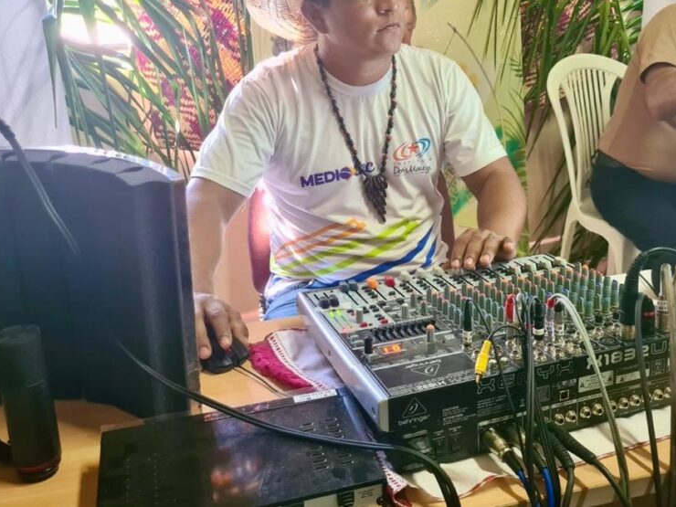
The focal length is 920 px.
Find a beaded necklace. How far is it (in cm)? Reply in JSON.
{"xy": [366, 178], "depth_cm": 180.3}
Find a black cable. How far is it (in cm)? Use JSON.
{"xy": [298, 433], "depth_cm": 106.6}
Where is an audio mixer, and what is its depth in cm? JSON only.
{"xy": [450, 329], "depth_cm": 118.4}
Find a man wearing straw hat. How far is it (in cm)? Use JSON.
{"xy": [345, 128], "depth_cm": 180.9}
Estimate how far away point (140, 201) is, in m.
1.061
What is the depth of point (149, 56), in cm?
213.6
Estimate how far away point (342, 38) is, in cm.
178.1
